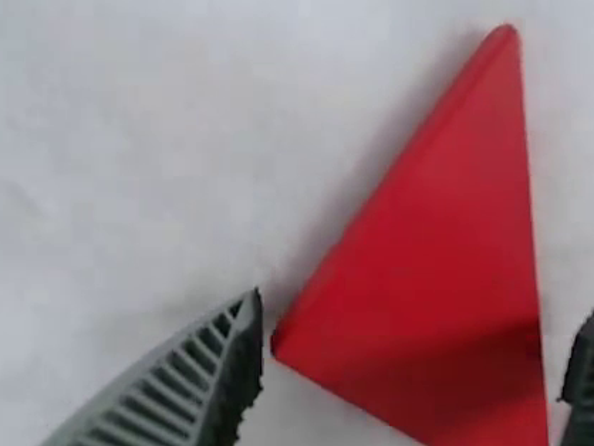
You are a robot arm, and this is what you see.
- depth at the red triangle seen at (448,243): 12 centimeters
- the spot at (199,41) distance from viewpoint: 11 centimeters
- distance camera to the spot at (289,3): 11 centimeters
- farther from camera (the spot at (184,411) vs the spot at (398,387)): the spot at (398,387)
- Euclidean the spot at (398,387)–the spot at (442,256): 3 centimeters
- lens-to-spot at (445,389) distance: 13 centimeters
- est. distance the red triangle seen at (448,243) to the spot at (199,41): 6 centimeters
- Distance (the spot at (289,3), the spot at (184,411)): 7 centimeters
